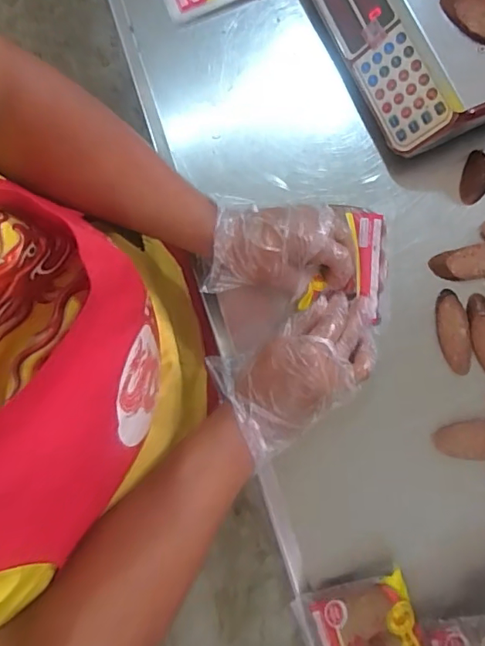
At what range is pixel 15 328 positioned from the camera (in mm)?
322

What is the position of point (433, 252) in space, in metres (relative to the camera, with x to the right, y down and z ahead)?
(0.228, -0.085, 0.563)

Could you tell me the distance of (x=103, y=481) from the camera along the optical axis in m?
0.392

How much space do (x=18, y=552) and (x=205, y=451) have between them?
220 mm

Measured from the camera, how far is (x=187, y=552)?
1.498 ft

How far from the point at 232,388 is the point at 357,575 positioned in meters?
0.233

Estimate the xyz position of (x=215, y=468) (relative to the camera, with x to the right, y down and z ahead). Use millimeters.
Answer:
(-17, 123, 509)

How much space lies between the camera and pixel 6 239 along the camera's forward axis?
28.3 centimetres

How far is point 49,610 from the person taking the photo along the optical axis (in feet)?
1.355

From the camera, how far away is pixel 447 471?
0.552 metres

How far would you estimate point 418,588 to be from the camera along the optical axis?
57.2 cm

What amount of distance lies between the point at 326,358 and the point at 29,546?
0.289 m

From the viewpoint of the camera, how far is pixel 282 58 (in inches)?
23.93

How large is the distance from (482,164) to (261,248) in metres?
0.286

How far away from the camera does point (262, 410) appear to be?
53.9 centimetres

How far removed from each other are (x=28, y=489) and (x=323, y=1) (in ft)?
1.932

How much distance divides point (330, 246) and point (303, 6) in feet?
1.130

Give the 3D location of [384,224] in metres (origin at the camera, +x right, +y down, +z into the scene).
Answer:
(0.171, -0.119, 0.568)
